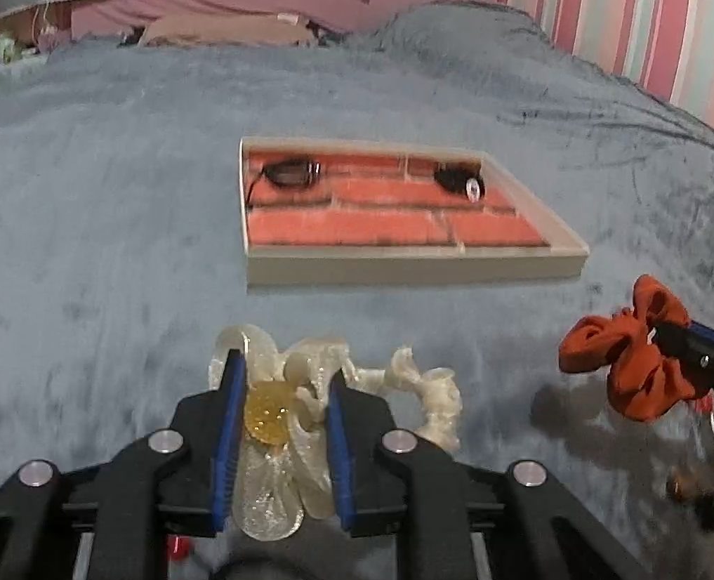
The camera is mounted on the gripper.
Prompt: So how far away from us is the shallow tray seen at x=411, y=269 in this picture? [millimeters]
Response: 342

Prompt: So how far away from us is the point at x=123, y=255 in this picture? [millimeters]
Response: 324

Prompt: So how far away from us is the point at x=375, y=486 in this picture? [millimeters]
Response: 71

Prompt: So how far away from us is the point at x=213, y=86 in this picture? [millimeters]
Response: 801

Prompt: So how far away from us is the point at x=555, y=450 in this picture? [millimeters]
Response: 242

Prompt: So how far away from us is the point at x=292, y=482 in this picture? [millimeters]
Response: 110

